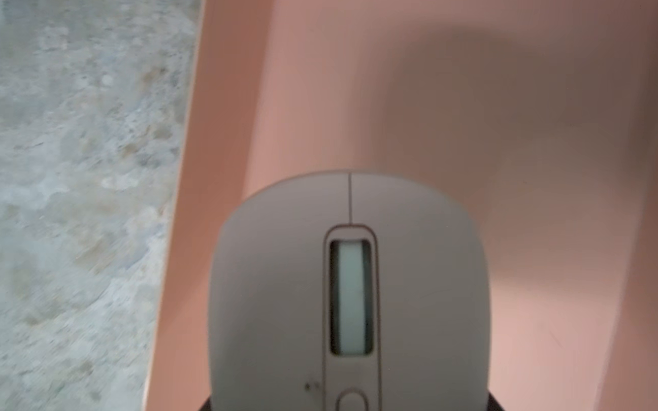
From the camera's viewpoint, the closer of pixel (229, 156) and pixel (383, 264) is pixel (383, 264).
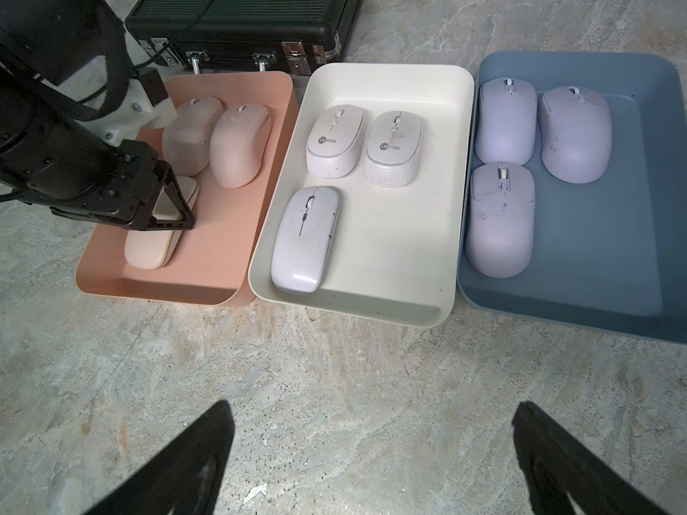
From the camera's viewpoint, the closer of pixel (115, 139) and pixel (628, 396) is pixel (628, 396).
